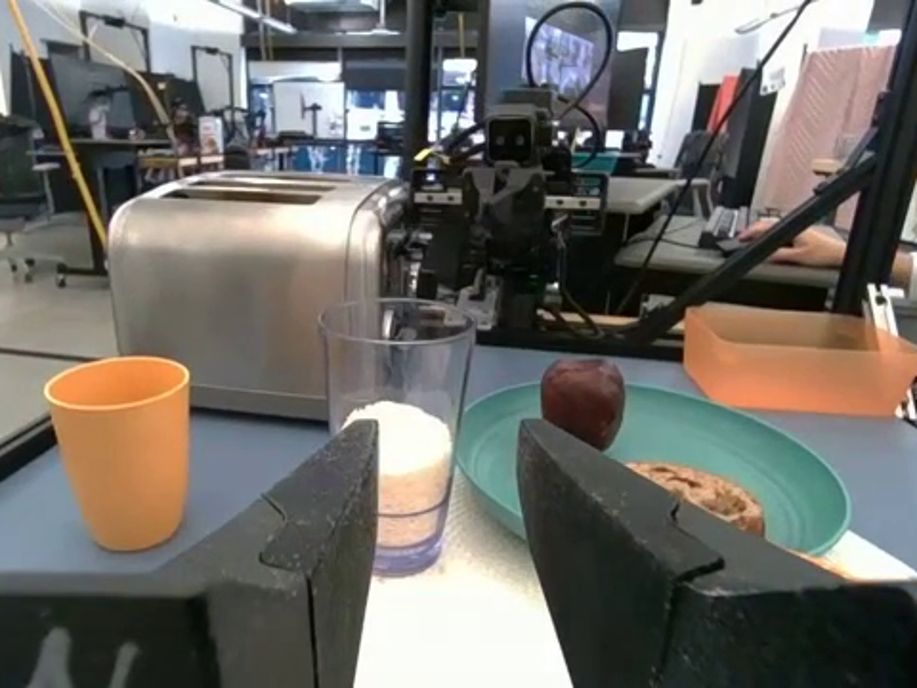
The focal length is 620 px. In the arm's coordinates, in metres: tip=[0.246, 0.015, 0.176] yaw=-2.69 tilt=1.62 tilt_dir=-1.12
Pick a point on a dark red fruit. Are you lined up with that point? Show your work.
Dark red fruit: at (581, 383)
Spot straight below the gripper: below the picture
Error right in the picture ~ 0.132 m
Error up in the picture ~ 0.336 m
Picture right, in the arm's axes = (cos(yaw), sin(yaw)) = (cos(-2.69), sin(-2.69)) = (-0.900, -0.436)
Picture up, in the arm's axes = (-sin(yaw), cos(yaw)) = (0.436, -0.900)
Move = error right * picture right + error up * picture up = 0.132 * (-0.900, -0.436) + 0.336 * (0.436, -0.900) = (0.028, -0.360) m
New position = tip + move = (0.246, 0.015) + (0.028, -0.360) = (0.274, -0.345) m
Length of the move = sqrt(0.028**2 + (-0.360)**2) = 0.361 m
Lined up (within 0.02 m)? 0.361 >= 0.02, so no
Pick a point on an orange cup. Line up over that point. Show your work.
Orange cup: at (102, 446)
Spot straight below the gripper: below the picture
Error right in the picture ~ -0.173 m
Error up in the picture ~ 0.218 m
Picture right, in the arm's axes = (cos(yaw), sin(yaw)) = (cos(-2.69), sin(-2.69)) = (-0.900, -0.436)
Picture up, in the arm's axes = (-sin(yaw), cos(yaw)) = (0.436, -0.900)
Move = error right * picture right + error up * picture up = -0.173 * (-0.900, -0.436) + 0.218 * (0.436, -0.900) = (0.251, -0.121) m
New position = tip + move = (0.246, 0.015) + (0.251, -0.121) = (0.497, -0.106) m
Length of the move = sqrt(0.251**2 + (-0.121)**2) = 0.279 m
Lined up before moving (within 0.02 m)? 0.279 >= 0.02, so no
